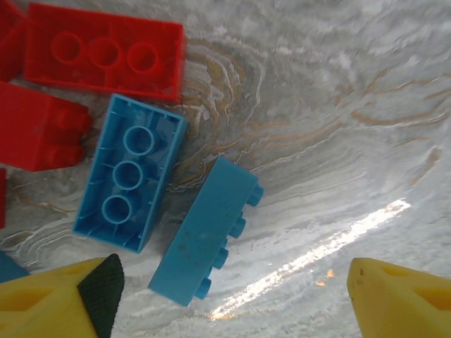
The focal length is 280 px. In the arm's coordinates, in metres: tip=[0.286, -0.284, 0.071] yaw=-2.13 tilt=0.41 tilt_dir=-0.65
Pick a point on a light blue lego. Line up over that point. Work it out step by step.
Light blue lego: at (205, 233)
Going straight down, the gripper lands at: (230, 247)
Error right in the image ~ -0.011 m
Error up in the image ~ 0.008 m
Image right, in the arm's axes = (cos(yaw), sin(yaw)) = (cos(-2.13), sin(-2.13)) = (-0.531, -0.848)
Image up, in the arm's axes = (-sin(yaw), cos(yaw)) = (0.848, -0.531)
Move = error right * image right + error up * image up = -0.011 * (-0.531, -0.848) + 0.008 * (0.848, -0.531) = (0.013, 0.005) m
Target = tip + move = (0.286, -0.284) + (0.013, 0.005) = (0.299, -0.279) m
Length of the move = sqrt(0.013**2 + 0.005**2) = 0.014 m
Lined up before moving (within 0.02 m)? 0.014 < 0.02, so yes
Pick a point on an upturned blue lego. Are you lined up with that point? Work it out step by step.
Upturned blue lego: at (130, 172)
Going straight down, the gripper lands at: (230, 247)
Error right in the image ~ -0.045 m
Error up in the image ~ 0.032 m
Image right, in the arm's axes = (cos(yaw), sin(yaw)) = (cos(-2.13), sin(-2.13)) = (-0.531, -0.848)
Image up, in the arm's axes = (-sin(yaw), cos(yaw)) = (0.848, -0.531)
Move = error right * image right + error up * image up = -0.045 * (-0.531, -0.848) + 0.032 * (0.848, -0.531) = (0.051, 0.021) m
Target = tip + move = (0.286, -0.284) + (0.051, 0.021) = (0.337, -0.263) m
Length of the move = sqrt(0.051**2 + 0.021**2) = 0.055 m
Lined up (within 0.02 m)? 0.055 >= 0.02, so no
